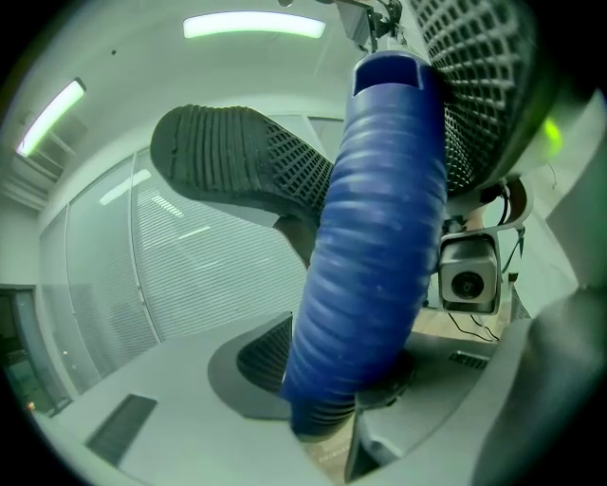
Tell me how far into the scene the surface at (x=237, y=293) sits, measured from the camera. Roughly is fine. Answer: 97 cm
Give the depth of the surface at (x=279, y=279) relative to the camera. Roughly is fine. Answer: 105 cm
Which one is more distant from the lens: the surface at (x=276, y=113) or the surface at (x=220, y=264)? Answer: The surface at (x=276, y=113)
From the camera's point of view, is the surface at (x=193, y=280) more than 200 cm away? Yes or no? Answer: No
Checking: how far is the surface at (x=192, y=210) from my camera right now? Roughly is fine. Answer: 92 cm
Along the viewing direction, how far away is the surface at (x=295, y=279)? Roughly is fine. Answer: 108 cm
